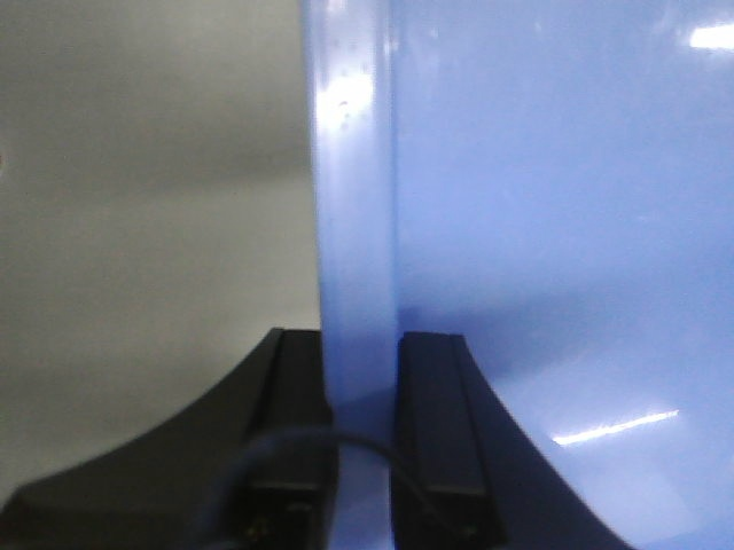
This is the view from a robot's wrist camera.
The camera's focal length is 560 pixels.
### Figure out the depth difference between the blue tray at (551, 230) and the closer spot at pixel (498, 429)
Around 2 in

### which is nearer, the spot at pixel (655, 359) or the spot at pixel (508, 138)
The spot at pixel (508, 138)

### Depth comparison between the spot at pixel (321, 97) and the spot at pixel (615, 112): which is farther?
The spot at pixel (615, 112)

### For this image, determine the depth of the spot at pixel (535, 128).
Around 5 in

